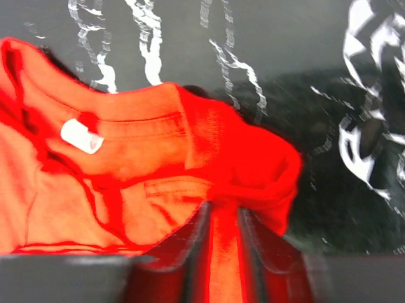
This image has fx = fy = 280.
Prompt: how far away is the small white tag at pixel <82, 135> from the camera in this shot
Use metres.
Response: ~0.166 metres

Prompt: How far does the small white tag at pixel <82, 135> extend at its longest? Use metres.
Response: ~0.027 metres

